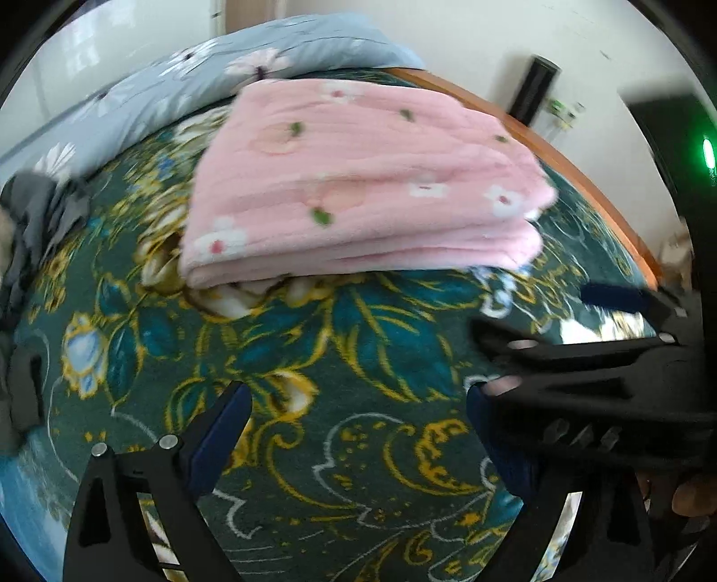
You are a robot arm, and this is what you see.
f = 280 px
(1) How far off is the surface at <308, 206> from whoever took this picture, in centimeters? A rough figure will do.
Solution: 16 cm.
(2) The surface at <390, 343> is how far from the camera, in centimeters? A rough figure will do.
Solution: 19 cm.
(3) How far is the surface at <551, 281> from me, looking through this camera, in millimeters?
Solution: 229 mm.
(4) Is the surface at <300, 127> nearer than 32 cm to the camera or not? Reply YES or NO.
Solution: YES.
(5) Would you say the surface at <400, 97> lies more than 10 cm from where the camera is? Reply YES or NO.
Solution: YES.
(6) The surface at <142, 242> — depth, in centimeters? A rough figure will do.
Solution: 20 cm.
